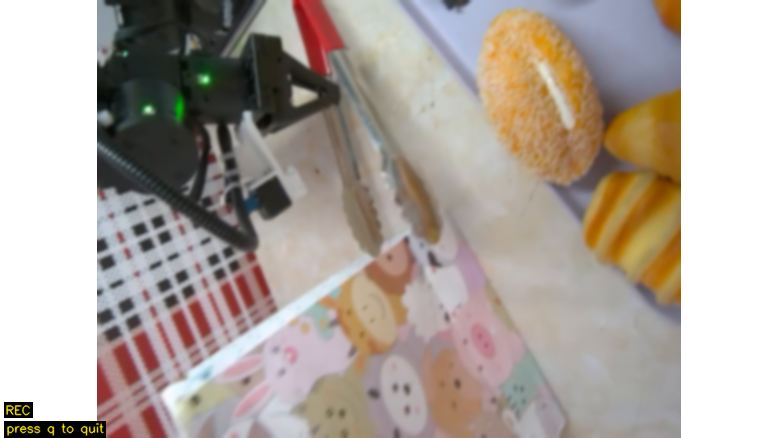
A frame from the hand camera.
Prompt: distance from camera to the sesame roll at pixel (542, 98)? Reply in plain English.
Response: About 21.5 centimeters.

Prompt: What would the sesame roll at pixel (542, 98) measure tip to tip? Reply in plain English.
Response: 11.1 centimeters or so.

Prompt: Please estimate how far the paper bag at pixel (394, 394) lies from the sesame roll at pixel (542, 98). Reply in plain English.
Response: Roughly 21.3 centimeters in a straight line.

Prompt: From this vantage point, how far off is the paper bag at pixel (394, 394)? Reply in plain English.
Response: Depth: 26.1 centimeters.

